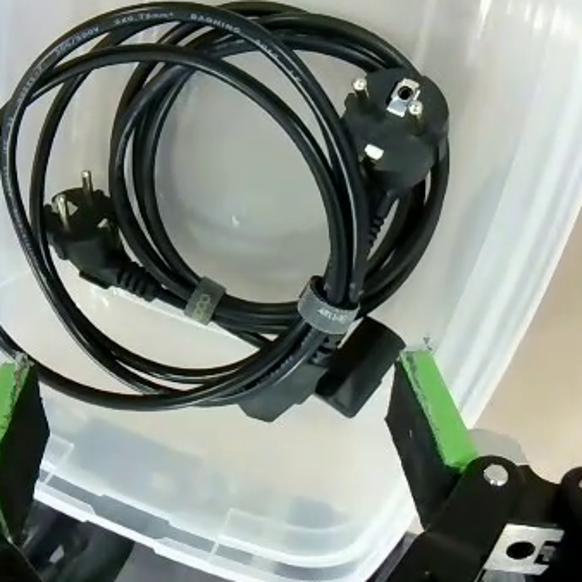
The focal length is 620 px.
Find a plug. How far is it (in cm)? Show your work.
Position in the image: (396, 109)
Endpoints: (375, 72), (426, 174)
Span in the image = sqrt((426 - 375)^2 + (174 - 72)^2) = 114 px
Physical span: about 3.9 cm
Distance from the camera = focal length * physical span / span in the image = 620 * 3.9 / 114 = 21.2 cm
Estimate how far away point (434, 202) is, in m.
0.238
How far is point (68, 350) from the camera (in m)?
0.322
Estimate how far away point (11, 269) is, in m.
0.287
